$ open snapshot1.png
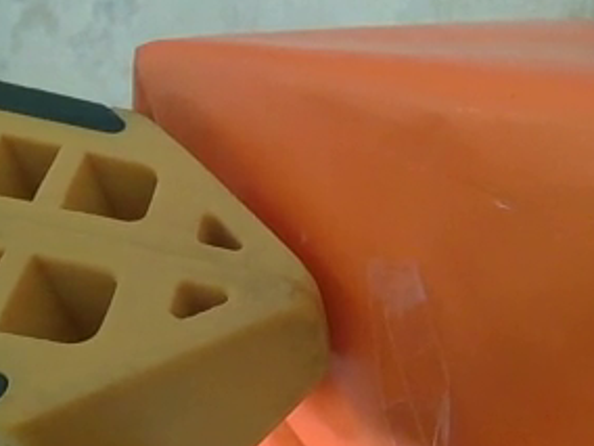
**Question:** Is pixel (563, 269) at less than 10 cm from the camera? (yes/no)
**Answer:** yes

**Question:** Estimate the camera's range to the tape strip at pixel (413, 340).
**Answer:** 9.4 cm from the camera.

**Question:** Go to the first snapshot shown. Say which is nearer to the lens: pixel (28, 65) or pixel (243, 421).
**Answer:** Pixel (243, 421), it seems.

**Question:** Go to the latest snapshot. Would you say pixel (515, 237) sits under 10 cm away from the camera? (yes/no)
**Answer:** yes

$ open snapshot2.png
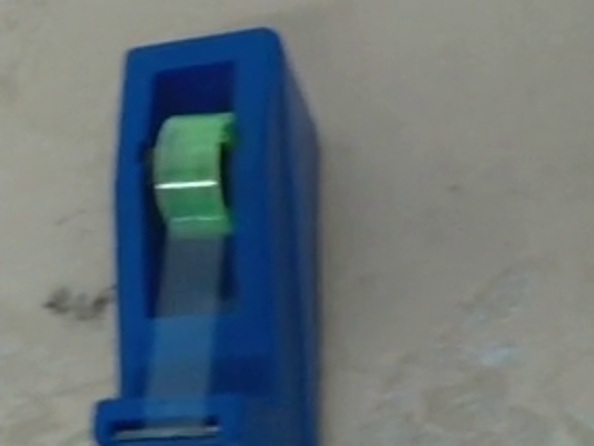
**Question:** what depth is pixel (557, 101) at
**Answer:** 32.6 cm, roughly.

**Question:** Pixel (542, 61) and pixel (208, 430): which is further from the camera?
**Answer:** Farther: pixel (542, 61)

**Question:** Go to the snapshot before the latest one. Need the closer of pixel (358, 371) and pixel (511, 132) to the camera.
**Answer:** Pixel (511, 132), I think.

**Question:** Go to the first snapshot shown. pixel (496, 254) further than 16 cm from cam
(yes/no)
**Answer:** no

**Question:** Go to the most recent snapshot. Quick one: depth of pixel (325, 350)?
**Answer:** The depth is 29.8 cm.

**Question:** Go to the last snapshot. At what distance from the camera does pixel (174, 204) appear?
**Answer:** The depth is 25.5 cm.

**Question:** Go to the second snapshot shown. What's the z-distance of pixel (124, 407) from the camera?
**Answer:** 22.9 cm from the camera.

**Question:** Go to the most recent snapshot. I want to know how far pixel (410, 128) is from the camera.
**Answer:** The depth is 33.5 cm.

